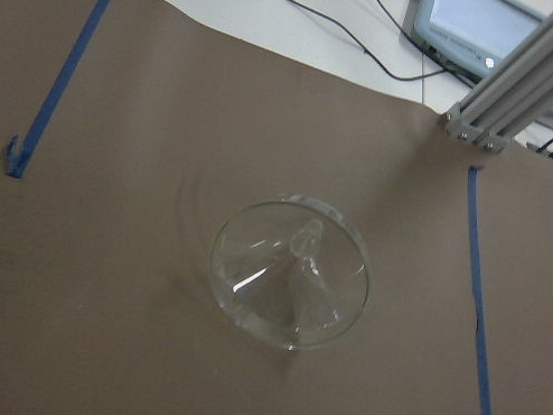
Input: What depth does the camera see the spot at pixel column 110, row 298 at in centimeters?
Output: 37.3
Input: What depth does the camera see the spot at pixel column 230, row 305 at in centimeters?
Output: 39.7
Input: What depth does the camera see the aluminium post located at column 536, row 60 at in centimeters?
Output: 47.2
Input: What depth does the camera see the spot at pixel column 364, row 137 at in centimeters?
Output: 51.0
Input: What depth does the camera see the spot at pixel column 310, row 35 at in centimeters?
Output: 68.6
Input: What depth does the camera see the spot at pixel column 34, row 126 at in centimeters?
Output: 41.6
